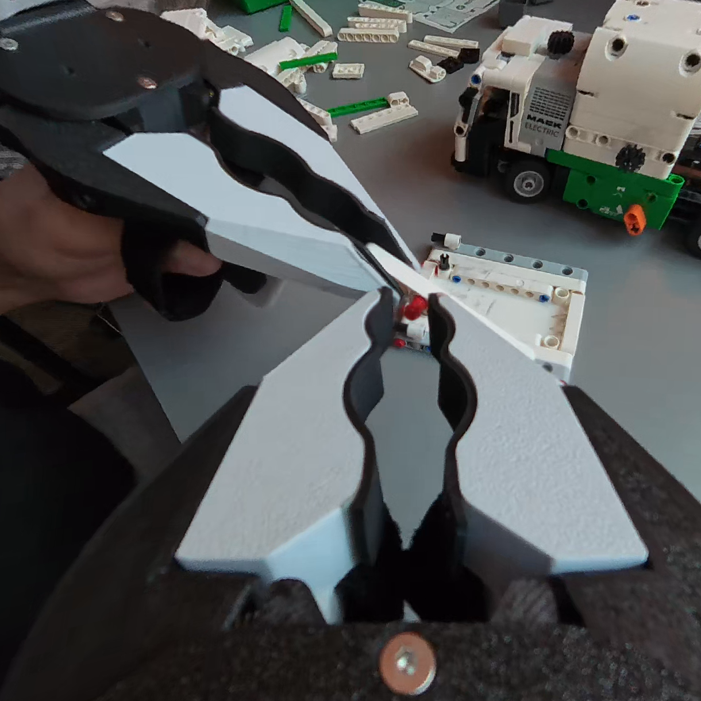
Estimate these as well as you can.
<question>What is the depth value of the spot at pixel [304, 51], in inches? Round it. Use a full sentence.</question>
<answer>The z-distance from the camera to the spot at pixel [304, 51] is 16 in.</answer>
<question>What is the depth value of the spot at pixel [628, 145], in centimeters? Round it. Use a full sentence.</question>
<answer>Relative to the camera, the spot at pixel [628, 145] sits at a depth of 20 cm.</answer>
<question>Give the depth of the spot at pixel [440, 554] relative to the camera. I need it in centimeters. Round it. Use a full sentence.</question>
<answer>Relative to the camera, the spot at pixel [440, 554] sits at a depth of 18 cm.</answer>
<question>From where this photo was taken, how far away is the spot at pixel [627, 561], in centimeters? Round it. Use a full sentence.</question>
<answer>The distance from the camera to the spot at pixel [627, 561] is 6 cm.</answer>
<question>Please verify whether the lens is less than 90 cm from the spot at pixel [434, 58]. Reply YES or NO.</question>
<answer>YES.</answer>
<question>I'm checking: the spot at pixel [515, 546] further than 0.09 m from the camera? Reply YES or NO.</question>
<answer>NO.</answer>
